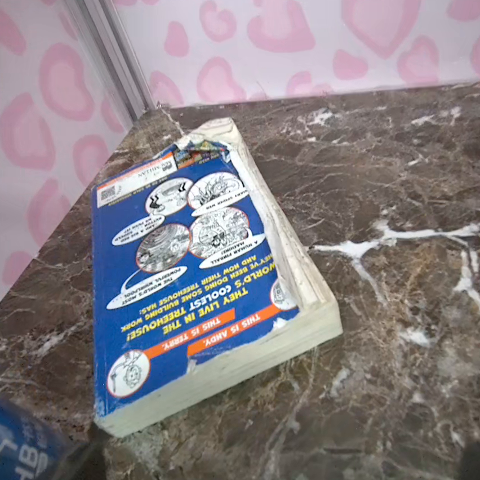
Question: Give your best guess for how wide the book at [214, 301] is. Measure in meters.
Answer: approximately 0.125 m

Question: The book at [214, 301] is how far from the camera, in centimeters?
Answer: approximately 20.6 cm

